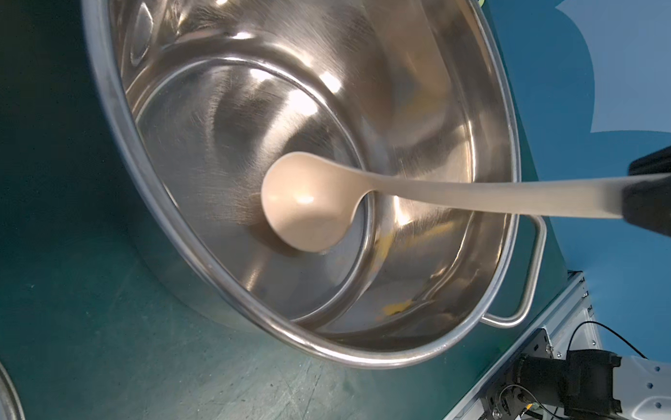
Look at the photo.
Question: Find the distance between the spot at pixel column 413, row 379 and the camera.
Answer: About 0.366 m from the camera.

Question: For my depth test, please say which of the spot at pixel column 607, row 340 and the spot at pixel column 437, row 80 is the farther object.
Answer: That would be the spot at pixel column 607, row 340.

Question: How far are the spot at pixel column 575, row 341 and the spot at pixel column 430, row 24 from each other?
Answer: They're about 0.631 m apart.

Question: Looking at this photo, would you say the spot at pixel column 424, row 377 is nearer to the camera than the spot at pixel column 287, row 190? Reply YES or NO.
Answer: NO.

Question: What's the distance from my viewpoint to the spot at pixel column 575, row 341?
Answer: I'd estimate 0.595 m.

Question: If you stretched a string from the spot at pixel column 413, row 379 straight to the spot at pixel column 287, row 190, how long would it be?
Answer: ~0.259 m

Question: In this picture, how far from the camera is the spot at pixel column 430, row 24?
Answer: The spot at pixel column 430, row 24 sits about 0.261 m away.

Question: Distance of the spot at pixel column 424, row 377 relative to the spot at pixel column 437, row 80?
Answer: They're about 0.306 m apart.

